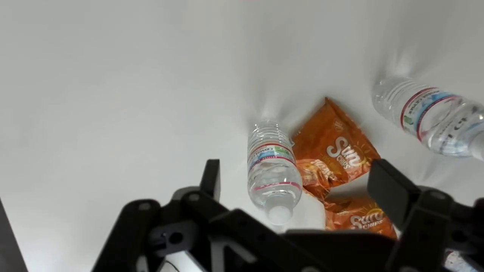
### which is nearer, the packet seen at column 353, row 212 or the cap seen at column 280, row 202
cap

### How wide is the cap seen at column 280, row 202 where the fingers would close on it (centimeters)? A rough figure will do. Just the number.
3

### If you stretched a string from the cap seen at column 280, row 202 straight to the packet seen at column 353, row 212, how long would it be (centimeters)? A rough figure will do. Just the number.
25

